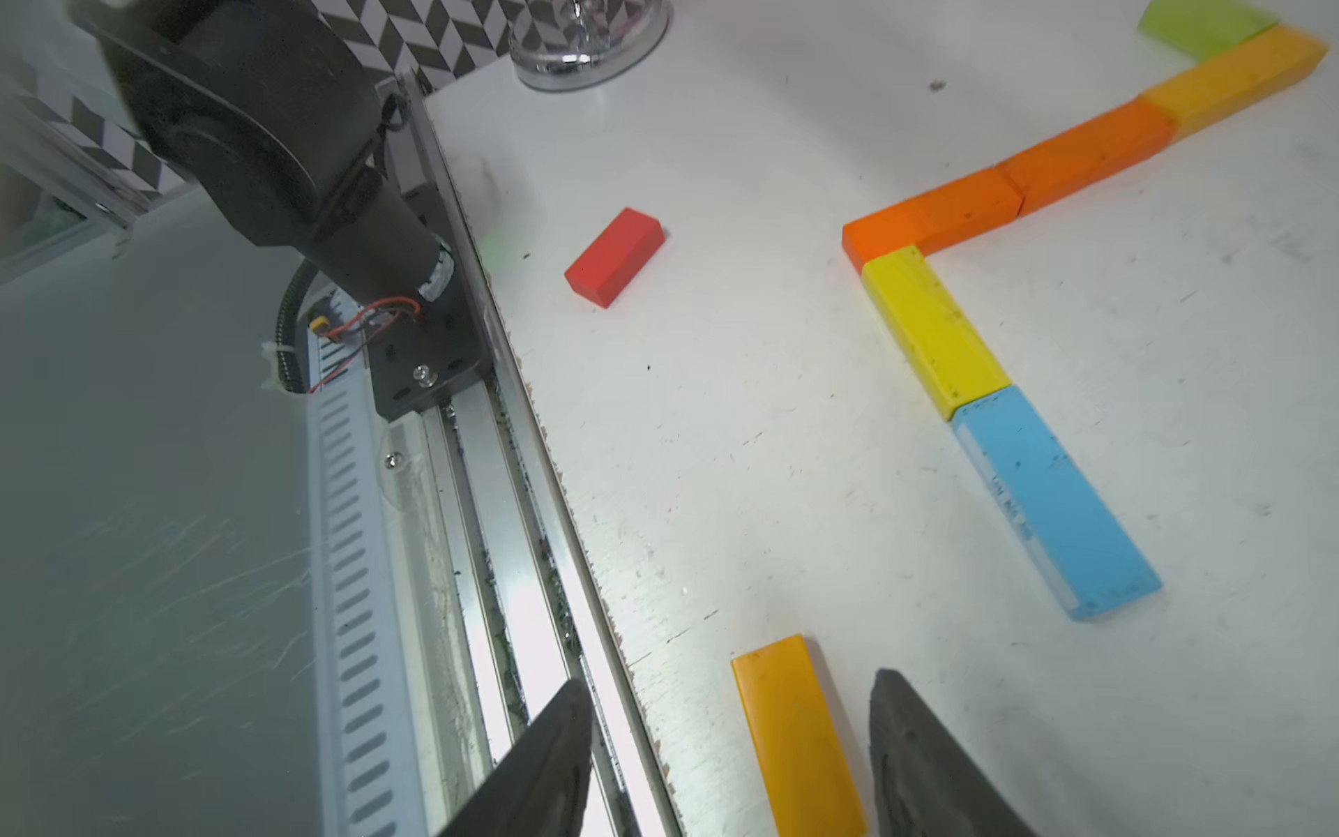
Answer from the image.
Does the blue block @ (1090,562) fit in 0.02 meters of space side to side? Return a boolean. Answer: False
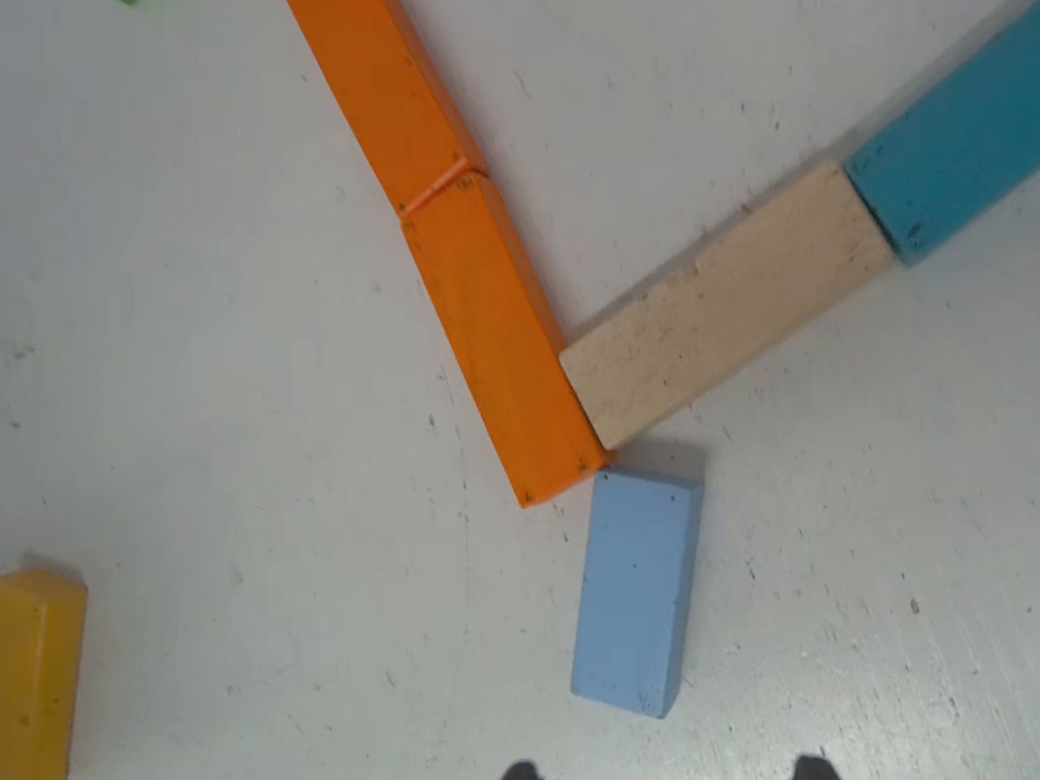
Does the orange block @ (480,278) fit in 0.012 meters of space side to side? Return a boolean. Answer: False
